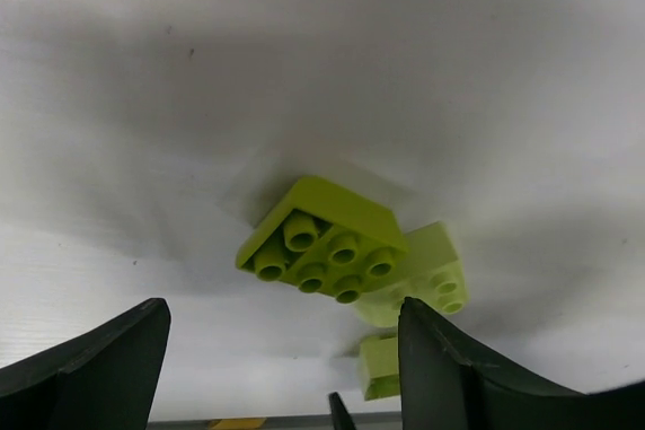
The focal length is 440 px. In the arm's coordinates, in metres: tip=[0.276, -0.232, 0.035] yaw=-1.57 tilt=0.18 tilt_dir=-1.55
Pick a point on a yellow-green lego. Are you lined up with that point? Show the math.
Yellow-green lego: pixel (327, 242)
Where the gripper would land: (256, 258)
Error right in the image ≈ 0.020 m
Error up in the image ≈ 0.026 m
Image right, in the arm's axes = (cos(yaw), sin(yaw)) = (cos(-1.57), sin(-1.57)) = (0.001, -1.000)
Image up, in the arm's axes = (-sin(yaw), cos(yaw)) = (1.000, 0.001)
Move = error right × image right + error up × image up = 0.020 × (0.001, -1.000) + 0.026 × (1.000, 0.001) = (0.026, -0.020) m
Goal = tip + move = (0.276, -0.232) + (0.026, -0.020) = (0.302, -0.252) m
Length of the move = √(0.026² + (-0.020)²) = 0.033 m
Lined up (within 0.02 m)? 0.033 ≥ 0.02, so no
